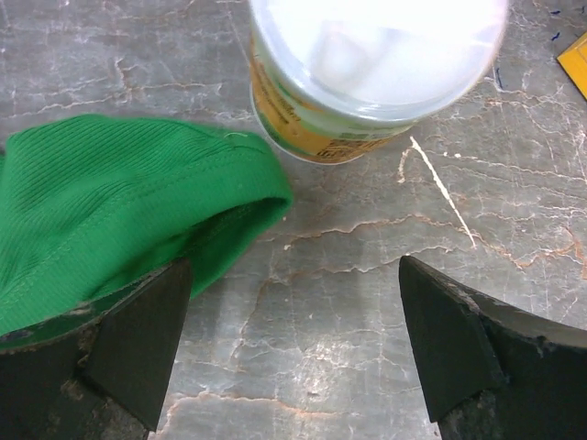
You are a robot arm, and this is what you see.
Taking the green cloth seen at x=108, y=197 as the starting point, is the white lid seen at x=376, y=60 up or down in the frame? -> up
Horizontally, is the gripper on the left of the white lid seen at x=376, y=60? Reply YES or NO. -> YES
In this photo, is the green cloth seen at x=108, y=197 on the right or the left side of the gripper? -> left
